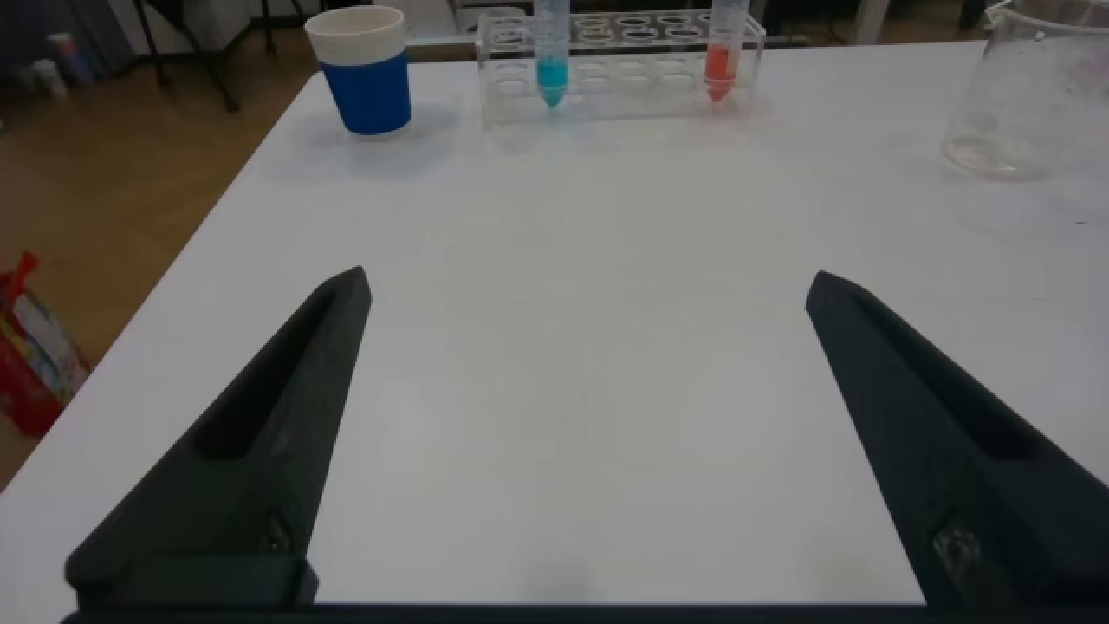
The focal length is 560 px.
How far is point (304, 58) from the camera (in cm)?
268.9
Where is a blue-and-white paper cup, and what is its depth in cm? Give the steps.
Location: (356, 35)
Edge pixels: (324, 73), (405, 68)
Size in the image = sqrt((405 - 324)**2 + (73 - 68)**2) = 81 px
Real size ~ 6.4 cm
Depth = focal length * real size / size in the image = 560 * 6.4 / 81 = 44.2 cm
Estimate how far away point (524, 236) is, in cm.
37.9
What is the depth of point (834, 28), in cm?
280.7
